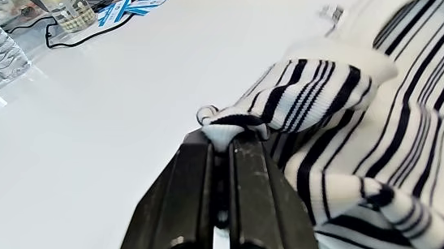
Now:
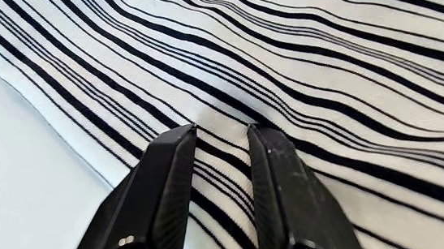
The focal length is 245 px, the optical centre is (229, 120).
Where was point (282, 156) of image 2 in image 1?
on the gripper
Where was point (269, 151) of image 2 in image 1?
on the gripper
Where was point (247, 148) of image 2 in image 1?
moved
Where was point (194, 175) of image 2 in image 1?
moved
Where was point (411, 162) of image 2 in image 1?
moved
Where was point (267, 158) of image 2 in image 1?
on the gripper
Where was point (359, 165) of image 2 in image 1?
moved
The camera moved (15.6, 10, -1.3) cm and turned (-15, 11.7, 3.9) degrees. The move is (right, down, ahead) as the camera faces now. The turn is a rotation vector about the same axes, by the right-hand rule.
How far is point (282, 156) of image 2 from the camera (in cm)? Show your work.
Match in image 1: it moves with the camera, so can't triangulate
Depth ≈ 6.9 cm
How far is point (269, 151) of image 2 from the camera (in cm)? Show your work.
Match in image 1: it moves with the camera, so can't triangulate
Depth ≈ 7.1 cm
